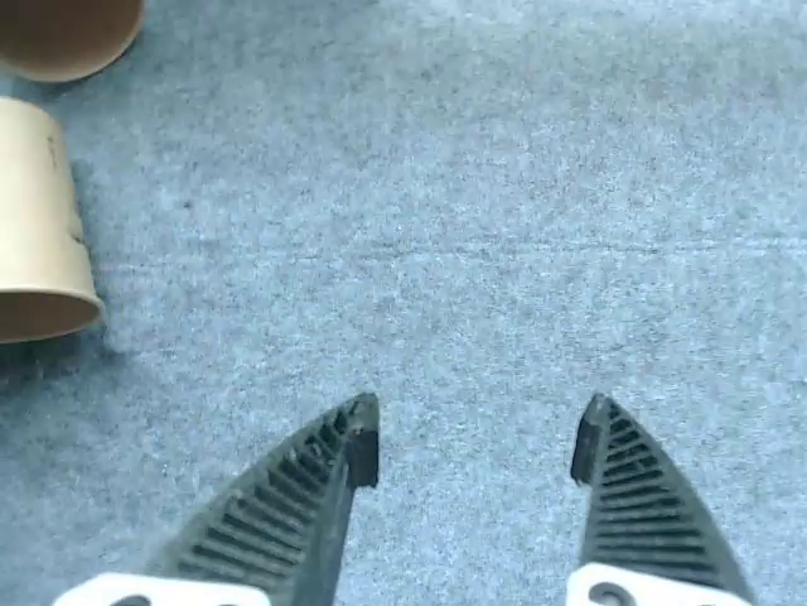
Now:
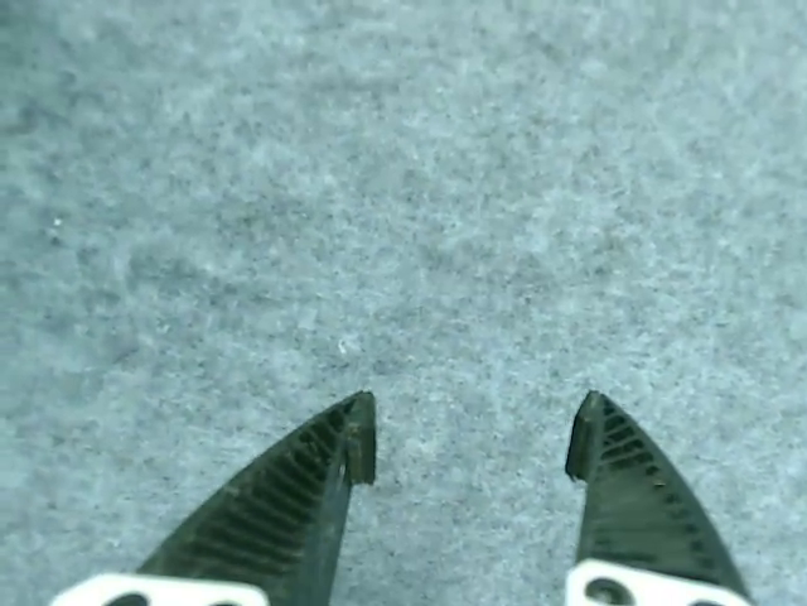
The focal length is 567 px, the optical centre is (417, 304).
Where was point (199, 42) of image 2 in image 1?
[220, 372]
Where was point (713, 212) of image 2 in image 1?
[472, 397]
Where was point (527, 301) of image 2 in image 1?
[389, 457]
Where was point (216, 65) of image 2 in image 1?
[228, 380]
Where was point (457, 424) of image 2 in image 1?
[365, 527]
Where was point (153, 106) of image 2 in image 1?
[203, 404]
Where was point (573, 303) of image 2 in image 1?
[412, 454]
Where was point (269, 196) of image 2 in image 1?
[259, 433]
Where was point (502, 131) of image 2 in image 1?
[362, 381]
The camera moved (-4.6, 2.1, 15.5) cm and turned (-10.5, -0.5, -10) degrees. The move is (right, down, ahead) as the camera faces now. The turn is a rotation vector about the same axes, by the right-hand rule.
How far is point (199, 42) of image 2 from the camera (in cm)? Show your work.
In image 1: (220, 372)
Lens distortion: small
With the camera's turn undone = (220, 372) rotated by (10.5, 0.5, 10) degrees = (226, 233)
Shift in y = 233 - 42 = 191 px
Pixels from centre = 233 - 304 = -71 px
Depth = (focal length × move down - pixels from centre × move ahead) / shift = (567 × 2.1 - (-71) × 15.5) / 191 = (1190.7 - (-1100.5)) / 191 = 2291.2 / 191 = 12.0 cm
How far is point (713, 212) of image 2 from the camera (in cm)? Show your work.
In image 1: (472, 397)
Lens distortion: small
With the camera's turn undone = (472, 397) rotated by (10.5, 0.5, 10) degrees = (468, 301)
Shift in x = 468 - 713 = -245 px
Pixels from centre = 468 - 417 = 51 px
Depth = (focal length × move right - pixels from centre × move ahead) / shift = (567 × (-4.6) - 51 × 15.5) / (-245) = (-2608.2 - 790.5) / (-245) = -3398.7 / (-245) = 13.9 cm
